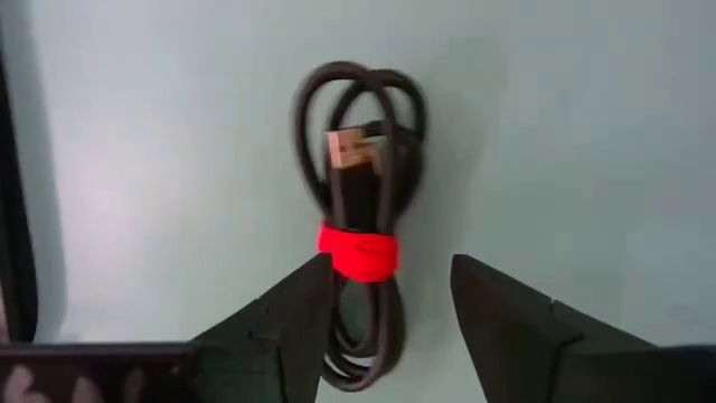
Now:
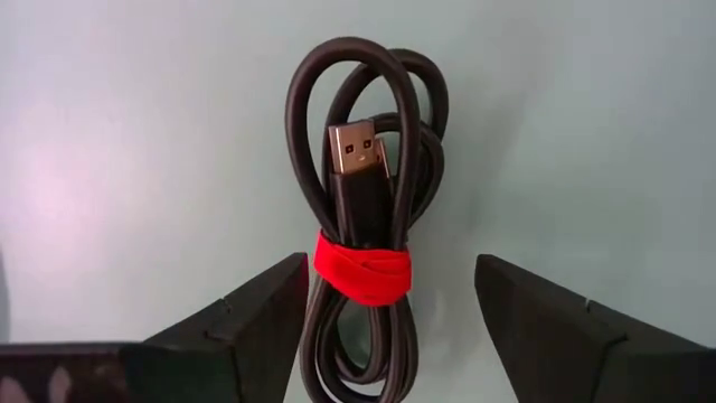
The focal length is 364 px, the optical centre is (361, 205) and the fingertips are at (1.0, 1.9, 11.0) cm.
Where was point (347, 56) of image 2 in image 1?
[338, 76]
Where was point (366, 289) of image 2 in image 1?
[359, 267]
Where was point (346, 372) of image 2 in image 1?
[345, 345]
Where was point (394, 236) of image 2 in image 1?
[381, 223]
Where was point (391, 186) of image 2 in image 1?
[379, 180]
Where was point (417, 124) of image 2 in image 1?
[398, 131]
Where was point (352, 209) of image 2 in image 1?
[346, 199]
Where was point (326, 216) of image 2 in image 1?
[324, 206]
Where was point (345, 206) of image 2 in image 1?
[340, 196]
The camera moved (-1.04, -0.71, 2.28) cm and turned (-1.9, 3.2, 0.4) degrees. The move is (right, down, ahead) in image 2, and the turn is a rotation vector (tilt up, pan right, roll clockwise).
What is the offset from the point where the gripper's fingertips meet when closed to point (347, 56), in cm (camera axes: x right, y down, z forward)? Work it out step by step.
In image 1: (338, 76)
Lens distortion: small
Corrected for the turn = (338, 76) rotated by (1.9, -3.2, -0.4) degrees = (316, 62)
Parallax in x = 316 − 347 = -31 px
Pixels from centre = 316 − 361 = -45 px
Depth = (focal length × move right − pixels from centre × move ahead) ÷ parallax = (364 × (-1.04) − (-45) × 2.28) ÷ (-31) = (-378.56 − (-102.6)) ÷ (-31) = -275.96 ÷ (-31) = 8.9 cm
Right of the camera = (x − centre x) × depth ÷ focal length = (347 − 361) × 8.9 ÷ 364 = -0.3 cm
Down from the camera = (y − centre y) × depth ÷ focal length = (56 − 205) × 8.9 ÷ 364 = -3.6 cm
From the fingertips = (right, down, depth) − fingertips = (-0.3, -3.6, 8.9) − (1.0, 1.9, 11.0) = (-1.3, -5.5, -2.1) cm
Between the fingers? no
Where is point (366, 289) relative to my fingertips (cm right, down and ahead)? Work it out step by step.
In image 1: (359, 267)
Lens distortion: small
Corrected for the turn = (359, 267) rotated by (1.9, -3.2, -0.4) degrees = (339, 255)
Parallax in y = 255 − 289 = -34 px
Pixels from centre = 255 − 205 = 50 px
Depth = (focal length × move down − pixels from centre × move ahead) ÷ parallax = (364 × (-0.71) − 50 × 2.28) ÷ (-34) = (-258.44 − 114) ÷ (-34) = -372.44 ÷ (-34) = 11.0 cm
Right of the camera = (x − centre x) × depth ÷ focal length = (366 − 361) × 11.0 ÷ 364 = 0.2 cm
Down from the camera = (y − centre y) × depth ÷ focal length = (289 − 205) × 11.0 ÷ 364 = 2.5 cm
From the fingertips = (right, down, depth) − fingertips = (0.2, 2.5, 11.0) − (1.0, 1.9, 11.0) = (-0.8, 0.6, 0.0) cm
Between the fingers? yes
